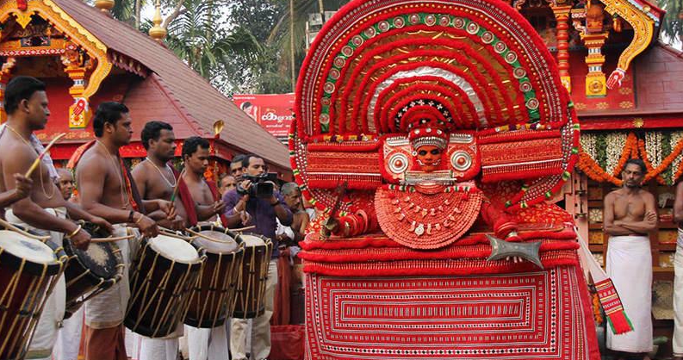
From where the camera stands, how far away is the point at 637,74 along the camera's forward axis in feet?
39.5

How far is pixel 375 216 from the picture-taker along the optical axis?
6.56 metres

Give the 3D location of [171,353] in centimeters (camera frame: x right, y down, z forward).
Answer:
(-141, 144, 715)

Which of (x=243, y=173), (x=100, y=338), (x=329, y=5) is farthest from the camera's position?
(x=329, y=5)

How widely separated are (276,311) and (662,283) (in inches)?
203

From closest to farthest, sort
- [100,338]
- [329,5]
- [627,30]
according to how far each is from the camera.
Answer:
[100,338], [627,30], [329,5]

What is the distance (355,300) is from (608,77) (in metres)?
7.04

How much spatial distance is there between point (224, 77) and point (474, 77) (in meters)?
32.1

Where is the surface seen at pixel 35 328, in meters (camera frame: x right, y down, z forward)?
(-1.67, 0.81, 4.69)

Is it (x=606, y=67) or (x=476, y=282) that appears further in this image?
(x=606, y=67)

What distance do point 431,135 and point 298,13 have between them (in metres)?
29.0

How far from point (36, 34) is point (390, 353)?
8.69 m

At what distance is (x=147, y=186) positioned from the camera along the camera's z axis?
6712 millimetres

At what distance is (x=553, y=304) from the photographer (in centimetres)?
601

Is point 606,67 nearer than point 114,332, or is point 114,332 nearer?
point 114,332

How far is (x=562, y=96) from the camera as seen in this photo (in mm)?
6161

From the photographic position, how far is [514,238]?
5827 mm

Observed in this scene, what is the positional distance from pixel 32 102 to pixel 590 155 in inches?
318

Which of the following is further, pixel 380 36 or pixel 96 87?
pixel 96 87

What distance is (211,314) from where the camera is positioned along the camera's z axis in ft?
21.5

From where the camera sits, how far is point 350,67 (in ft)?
21.5

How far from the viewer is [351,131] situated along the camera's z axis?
6.73m

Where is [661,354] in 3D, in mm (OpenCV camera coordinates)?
(3644, 1989, 9949)
